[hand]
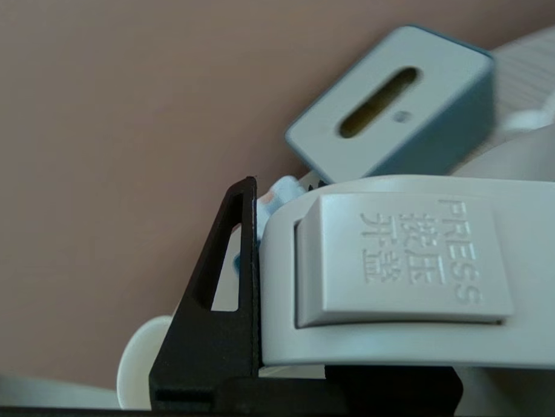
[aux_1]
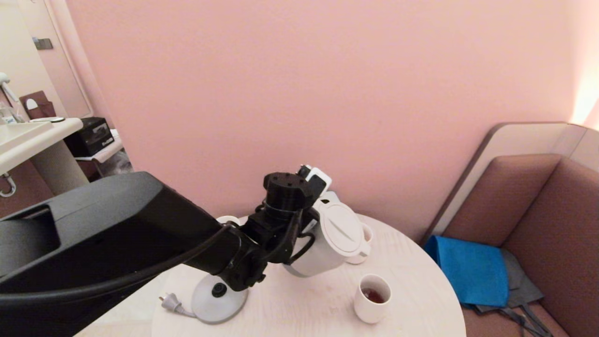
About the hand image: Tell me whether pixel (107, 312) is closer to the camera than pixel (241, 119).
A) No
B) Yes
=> A
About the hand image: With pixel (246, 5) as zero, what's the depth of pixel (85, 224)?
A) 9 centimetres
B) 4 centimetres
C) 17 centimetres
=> A
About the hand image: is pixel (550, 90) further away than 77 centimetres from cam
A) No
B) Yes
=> A
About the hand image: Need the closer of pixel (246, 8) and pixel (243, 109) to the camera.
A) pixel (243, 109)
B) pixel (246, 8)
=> B
